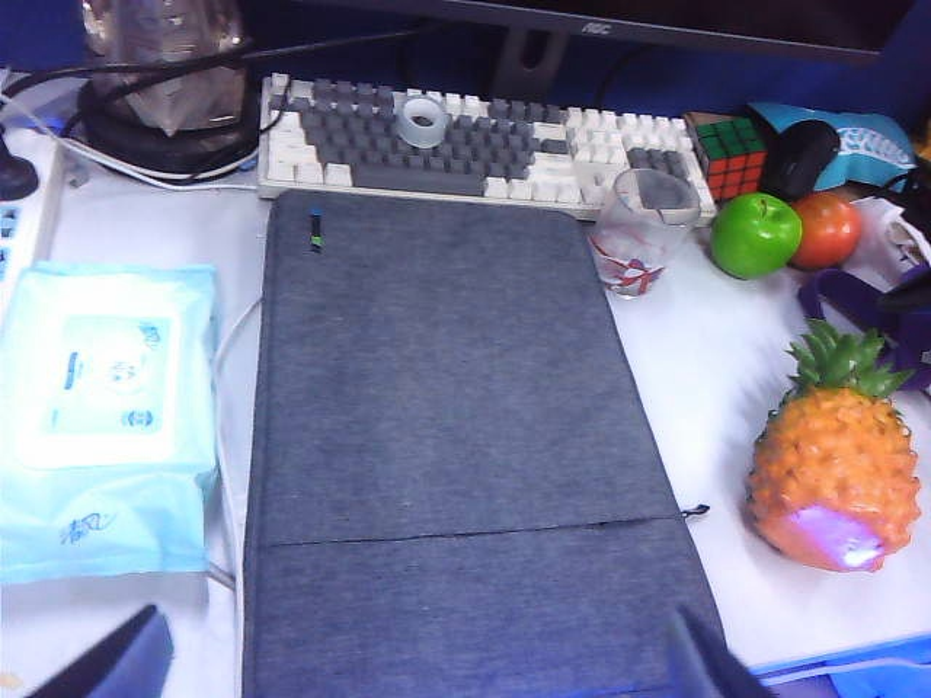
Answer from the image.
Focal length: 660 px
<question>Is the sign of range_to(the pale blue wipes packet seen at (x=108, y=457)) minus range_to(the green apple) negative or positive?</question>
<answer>negative</answer>
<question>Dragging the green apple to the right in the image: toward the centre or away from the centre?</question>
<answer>away from the centre</answer>
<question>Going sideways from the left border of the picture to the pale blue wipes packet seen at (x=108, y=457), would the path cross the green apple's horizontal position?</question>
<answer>no</answer>
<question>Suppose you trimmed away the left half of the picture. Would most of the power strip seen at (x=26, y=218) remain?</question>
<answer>no</answer>
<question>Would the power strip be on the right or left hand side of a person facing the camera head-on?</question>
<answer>right</answer>
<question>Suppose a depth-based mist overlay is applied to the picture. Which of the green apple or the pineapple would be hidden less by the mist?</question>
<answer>the pineapple</answer>
